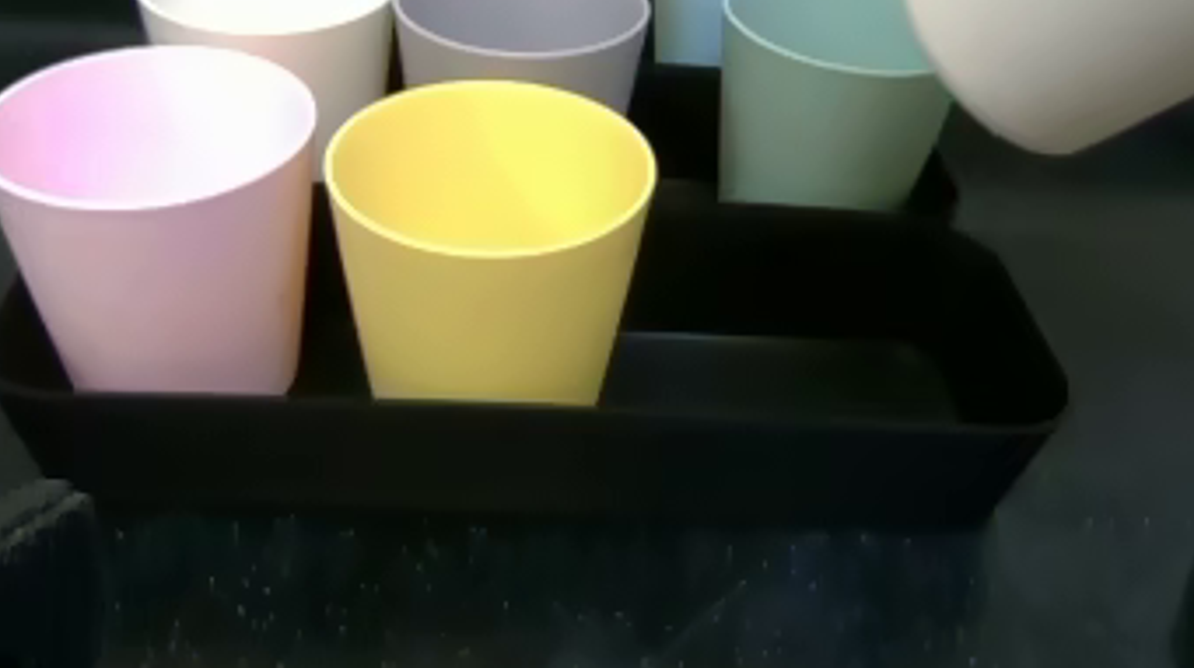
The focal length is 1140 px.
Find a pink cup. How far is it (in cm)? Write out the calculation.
Location: (141, 148)
Opposite edges: (141, 50), (141, 389)
Span in pixels = 389 - 50 = 339 px
Actual span: about 8.6 cm
Distance from the camera = focal length * actual span / span in pixels = 1140 * 8.6 / 339 = 28.9 cm
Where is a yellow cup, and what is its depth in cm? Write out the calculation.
Location: (491, 173)
Opposite edges: (483, 397), (494, 82)
Span in pixels = sqrt((494 - 483)^2 + (397 - 82)^2) = 315 px
Actual span: about 8.4 cm
Distance from the camera = focal length * actual span / span in pixels = 1140 * 8.4 / 315 = 30.4 cm
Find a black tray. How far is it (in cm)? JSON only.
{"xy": [835, 382], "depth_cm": 34.9}
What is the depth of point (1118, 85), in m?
0.225
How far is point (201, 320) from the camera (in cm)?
26.8
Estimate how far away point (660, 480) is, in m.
0.287
